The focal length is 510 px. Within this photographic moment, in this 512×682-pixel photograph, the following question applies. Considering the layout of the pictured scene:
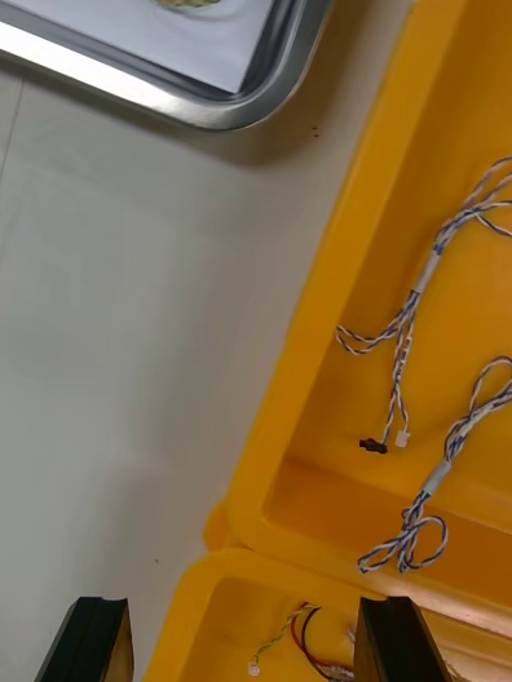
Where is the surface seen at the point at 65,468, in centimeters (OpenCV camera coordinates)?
(-10.8, 7.2, 28.2)

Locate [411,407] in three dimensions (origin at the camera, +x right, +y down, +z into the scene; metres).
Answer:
(0.081, 0.035, 0.266)

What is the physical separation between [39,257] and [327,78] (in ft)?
0.542

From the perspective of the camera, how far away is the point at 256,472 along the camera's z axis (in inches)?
8.20

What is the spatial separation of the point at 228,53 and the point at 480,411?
0.695ft

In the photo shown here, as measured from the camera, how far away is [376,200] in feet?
0.609

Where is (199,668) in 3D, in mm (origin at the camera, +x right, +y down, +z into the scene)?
(-35, 204, 305)

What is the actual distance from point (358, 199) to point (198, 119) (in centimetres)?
9.9

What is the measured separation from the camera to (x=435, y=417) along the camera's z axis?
267 millimetres

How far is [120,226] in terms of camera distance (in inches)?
10.11

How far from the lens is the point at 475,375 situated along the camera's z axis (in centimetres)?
26.1

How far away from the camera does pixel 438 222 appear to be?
24.7 cm

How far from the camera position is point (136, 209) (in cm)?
25.6

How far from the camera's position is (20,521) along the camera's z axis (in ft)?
0.953

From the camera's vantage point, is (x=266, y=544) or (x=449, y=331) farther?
(x=449, y=331)

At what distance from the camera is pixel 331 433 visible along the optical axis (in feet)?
0.890

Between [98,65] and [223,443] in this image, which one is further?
[223,443]

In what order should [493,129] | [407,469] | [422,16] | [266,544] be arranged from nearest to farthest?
[422,16]
[266,544]
[493,129]
[407,469]

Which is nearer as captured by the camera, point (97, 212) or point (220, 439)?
point (97, 212)

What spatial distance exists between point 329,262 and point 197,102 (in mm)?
110

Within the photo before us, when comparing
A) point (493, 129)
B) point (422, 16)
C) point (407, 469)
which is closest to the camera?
point (422, 16)

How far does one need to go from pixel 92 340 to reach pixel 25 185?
0.084 m

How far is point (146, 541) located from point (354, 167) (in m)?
0.229
